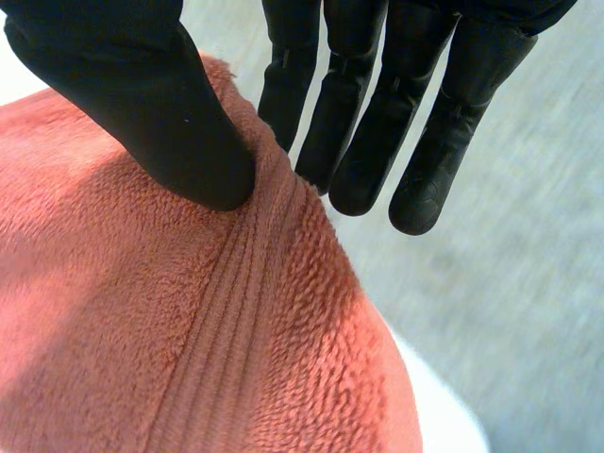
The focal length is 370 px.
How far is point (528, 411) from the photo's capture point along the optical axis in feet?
1.939

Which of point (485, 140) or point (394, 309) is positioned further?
point (394, 309)

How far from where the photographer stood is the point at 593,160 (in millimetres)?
500

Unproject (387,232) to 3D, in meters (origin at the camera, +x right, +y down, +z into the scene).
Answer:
(0.151, 0.016, 0.635)

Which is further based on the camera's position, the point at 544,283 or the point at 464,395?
the point at 464,395

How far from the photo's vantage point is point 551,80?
50.3 centimetres

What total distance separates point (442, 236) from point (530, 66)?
0.886 ft

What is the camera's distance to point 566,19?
0.485m

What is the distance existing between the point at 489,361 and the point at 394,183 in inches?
12.99

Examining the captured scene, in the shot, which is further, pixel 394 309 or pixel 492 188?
pixel 394 309

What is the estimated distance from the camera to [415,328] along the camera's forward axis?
0.644 m

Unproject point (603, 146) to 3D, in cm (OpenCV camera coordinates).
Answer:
(40.8, -10.3, 49.3)

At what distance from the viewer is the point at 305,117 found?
66.1 centimetres

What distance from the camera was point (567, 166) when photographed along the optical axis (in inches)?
20.19

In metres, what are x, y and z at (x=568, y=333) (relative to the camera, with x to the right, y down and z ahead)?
(0.402, 0.164, 0.549)

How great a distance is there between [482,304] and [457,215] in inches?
5.86

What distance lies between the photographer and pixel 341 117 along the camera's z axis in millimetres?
142

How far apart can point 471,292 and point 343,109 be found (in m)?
0.546

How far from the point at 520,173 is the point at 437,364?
1.127ft

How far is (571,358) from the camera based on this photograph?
553 millimetres

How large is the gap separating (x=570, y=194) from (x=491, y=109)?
6.40 inches
